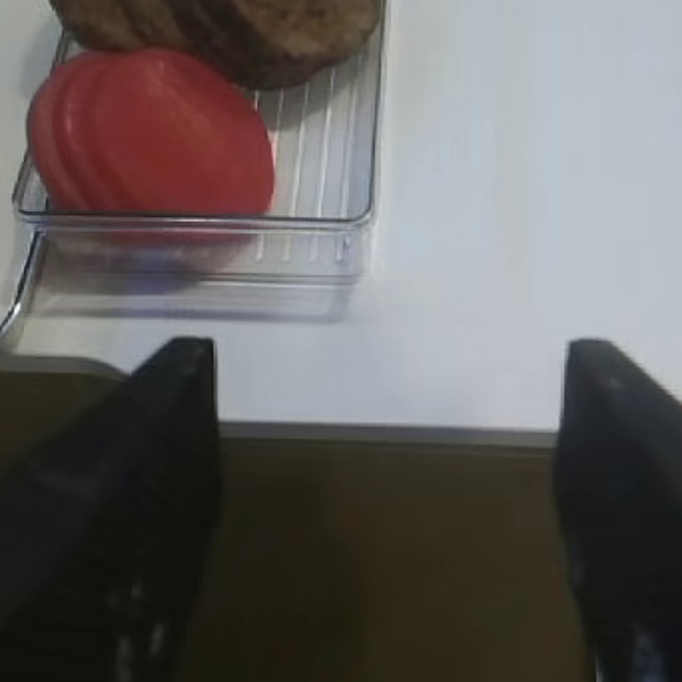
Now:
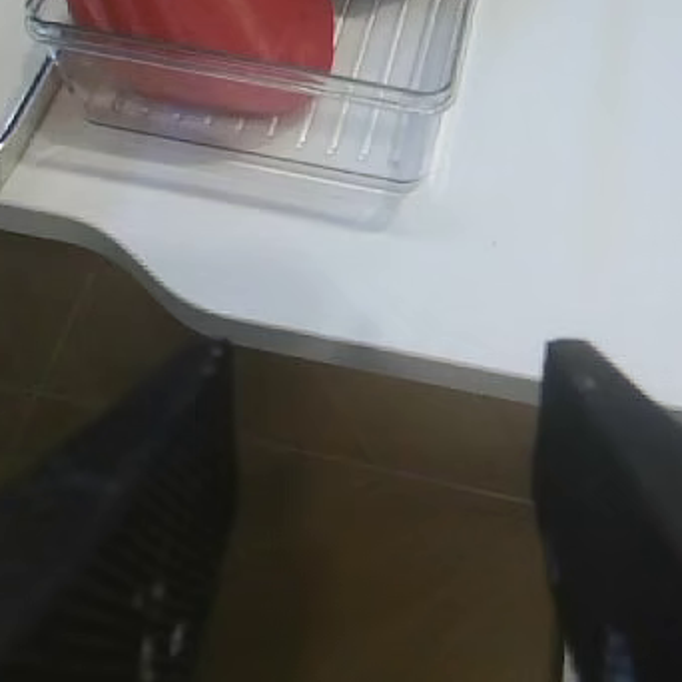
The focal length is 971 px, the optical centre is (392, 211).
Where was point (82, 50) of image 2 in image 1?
[65, 228]
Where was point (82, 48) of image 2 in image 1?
[65, 227]
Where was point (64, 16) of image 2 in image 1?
[45, 203]
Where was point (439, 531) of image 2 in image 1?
[458, 498]
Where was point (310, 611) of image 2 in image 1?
[352, 592]
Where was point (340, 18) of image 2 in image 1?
[275, 134]
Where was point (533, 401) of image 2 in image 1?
[482, 445]
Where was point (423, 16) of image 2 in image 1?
[345, 118]
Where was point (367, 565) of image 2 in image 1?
[398, 541]
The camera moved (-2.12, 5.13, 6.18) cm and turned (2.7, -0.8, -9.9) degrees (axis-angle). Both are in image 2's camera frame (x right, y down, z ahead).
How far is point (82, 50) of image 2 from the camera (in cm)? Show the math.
In image 1: (65, 228)
Lens distortion: small
With the camera's turn undone = (65, 228) rotated by (-2.7, 0.8, 9.9) degrees = (78, 218)
Disparity in y = 218 - 50 = 168 px
Pixels from centre = 218 - 211 = 7 px
Depth = (focal length · move down - pixels from centre · move ahead) / disparity = (971 · 5.13 - 7 · 6.18) / 168 = (4981.23 - 43.26) / 168 = 4937.97 / 168 = 29.4 cm
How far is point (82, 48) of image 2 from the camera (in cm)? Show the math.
In image 1: (65, 227)
Lens distortion: small
With the camera's turn undone = (65, 227) rotated by (-2.7, 0.8, 9.9) degrees = (78, 217)
Disparity in y = 217 - 48 = 169 px
Pixels from centre = 217 - 211 = 6 px
Depth = (focal length · move down - pixels from centre · move ahead) / disparity = (971 · 5.13 - 6 · 6.18) / 169 = (4981.23 - 37.08) / 169 = 4944.15 / 169 = 29.3 cm
